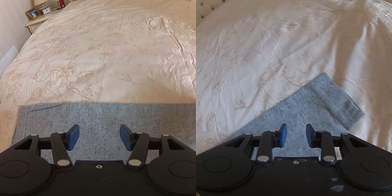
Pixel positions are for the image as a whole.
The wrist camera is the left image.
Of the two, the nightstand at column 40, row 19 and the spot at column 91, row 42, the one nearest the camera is the spot at column 91, row 42.
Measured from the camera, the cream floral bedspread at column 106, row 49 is 446 mm away.
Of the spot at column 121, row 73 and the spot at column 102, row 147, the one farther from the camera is the spot at column 121, row 73.
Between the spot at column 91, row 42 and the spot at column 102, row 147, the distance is 426 mm.
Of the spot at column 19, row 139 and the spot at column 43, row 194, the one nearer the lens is the spot at column 43, row 194.
